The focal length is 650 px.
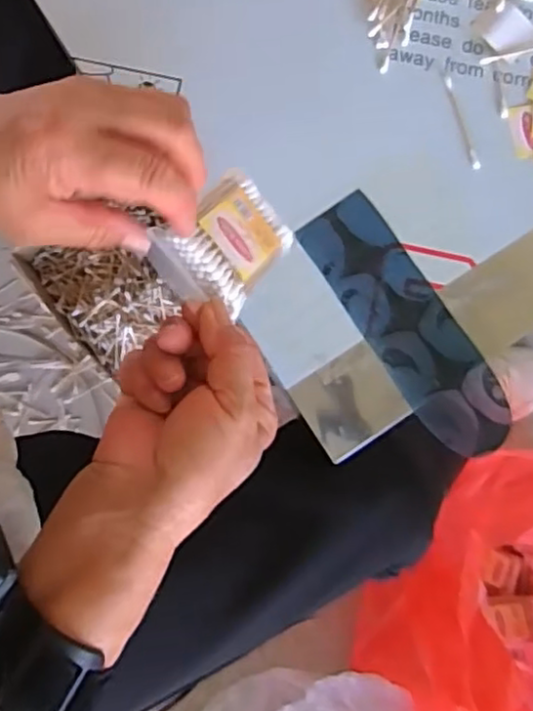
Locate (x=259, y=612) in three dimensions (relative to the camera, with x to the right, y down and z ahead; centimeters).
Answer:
(-0.7, 15.1, 42.6)

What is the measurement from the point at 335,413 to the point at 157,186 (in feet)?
0.79

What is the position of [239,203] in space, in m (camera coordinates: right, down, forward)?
(-0.015, -0.084, 0.346)

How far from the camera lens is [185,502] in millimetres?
290

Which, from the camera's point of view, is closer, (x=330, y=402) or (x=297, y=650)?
(x=330, y=402)

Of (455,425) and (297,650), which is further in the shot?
(297,650)

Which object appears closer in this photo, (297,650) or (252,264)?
(252,264)

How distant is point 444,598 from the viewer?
0.72 meters

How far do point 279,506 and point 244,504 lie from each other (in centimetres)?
2.3

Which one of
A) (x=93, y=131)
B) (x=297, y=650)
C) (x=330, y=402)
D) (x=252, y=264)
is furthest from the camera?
(x=297, y=650)

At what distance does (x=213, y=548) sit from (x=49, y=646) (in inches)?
6.42

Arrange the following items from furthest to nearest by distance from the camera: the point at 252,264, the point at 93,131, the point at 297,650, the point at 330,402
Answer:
the point at 297,650, the point at 330,402, the point at 252,264, the point at 93,131

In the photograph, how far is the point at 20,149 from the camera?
243mm

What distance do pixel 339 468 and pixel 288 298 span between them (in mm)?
117

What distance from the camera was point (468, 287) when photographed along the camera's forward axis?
463 mm

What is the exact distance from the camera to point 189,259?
0.32m

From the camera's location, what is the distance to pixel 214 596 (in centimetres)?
42.1

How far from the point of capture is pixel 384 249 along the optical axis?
0.46 meters

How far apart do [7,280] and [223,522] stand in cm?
58.6

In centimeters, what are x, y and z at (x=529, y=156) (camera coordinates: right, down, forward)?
(19.0, -14.7, 47.0)

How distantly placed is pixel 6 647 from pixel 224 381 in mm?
136

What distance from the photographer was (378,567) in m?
0.49

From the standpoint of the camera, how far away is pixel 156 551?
289mm
